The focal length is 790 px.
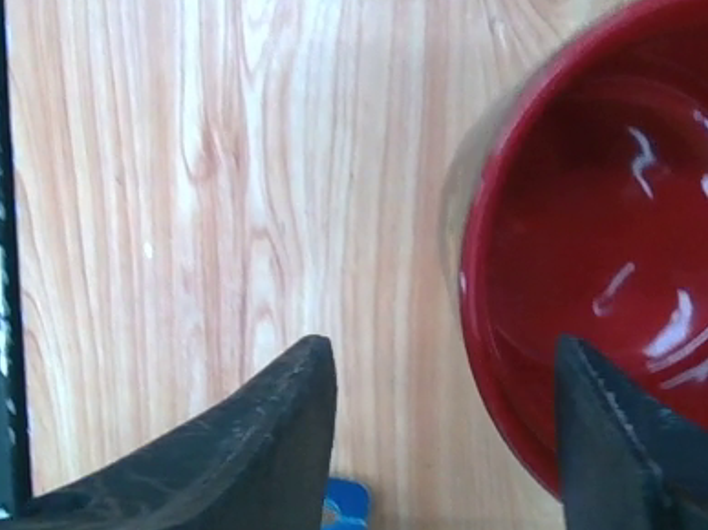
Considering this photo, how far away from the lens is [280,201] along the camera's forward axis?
24.5cm

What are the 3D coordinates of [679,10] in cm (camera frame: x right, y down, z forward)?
(5.7, -4.4, 13.0)

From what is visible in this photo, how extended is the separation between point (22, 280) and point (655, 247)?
19.1 cm

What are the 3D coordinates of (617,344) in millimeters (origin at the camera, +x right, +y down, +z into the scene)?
(78, 23, 225)

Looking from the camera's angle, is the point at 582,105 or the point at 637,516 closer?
the point at 637,516

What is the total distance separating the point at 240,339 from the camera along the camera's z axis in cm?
25.1

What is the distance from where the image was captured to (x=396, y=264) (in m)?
0.24

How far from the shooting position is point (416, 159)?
0.788 ft

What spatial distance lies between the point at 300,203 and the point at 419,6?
6.9 cm

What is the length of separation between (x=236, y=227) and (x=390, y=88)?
0.208 ft

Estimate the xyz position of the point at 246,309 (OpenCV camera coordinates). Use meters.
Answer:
(-0.033, 0.014, 0.250)

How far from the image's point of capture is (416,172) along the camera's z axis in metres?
0.24

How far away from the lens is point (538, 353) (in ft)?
0.73

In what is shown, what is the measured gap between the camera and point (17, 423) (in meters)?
0.26

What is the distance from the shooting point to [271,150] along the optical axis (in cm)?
24.3

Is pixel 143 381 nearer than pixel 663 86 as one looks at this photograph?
No

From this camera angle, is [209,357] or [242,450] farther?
[209,357]

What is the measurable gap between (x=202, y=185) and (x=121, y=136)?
0.03 m

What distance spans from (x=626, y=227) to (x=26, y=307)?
7.23 inches

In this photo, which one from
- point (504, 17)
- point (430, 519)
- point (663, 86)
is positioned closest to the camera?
point (663, 86)

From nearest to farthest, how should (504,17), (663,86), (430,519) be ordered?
1. (663,86)
2. (504,17)
3. (430,519)

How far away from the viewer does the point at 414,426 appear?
251 millimetres

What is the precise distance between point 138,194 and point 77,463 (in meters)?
0.09
